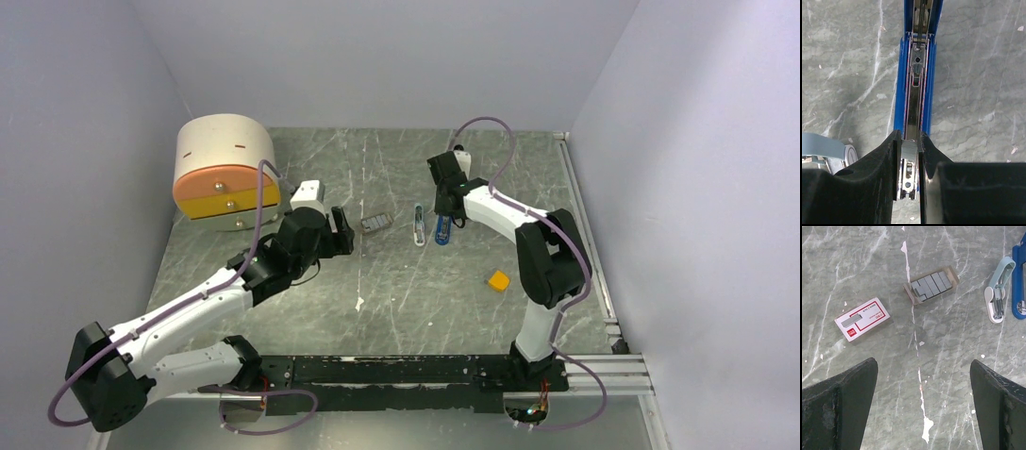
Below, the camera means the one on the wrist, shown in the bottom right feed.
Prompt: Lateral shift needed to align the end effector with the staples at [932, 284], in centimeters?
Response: It comes to 0.6 centimetres to the right.

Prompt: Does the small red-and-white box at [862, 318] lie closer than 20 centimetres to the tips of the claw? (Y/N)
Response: Y

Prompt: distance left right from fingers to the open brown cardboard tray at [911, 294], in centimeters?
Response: It's 2.7 centimetres to the left.

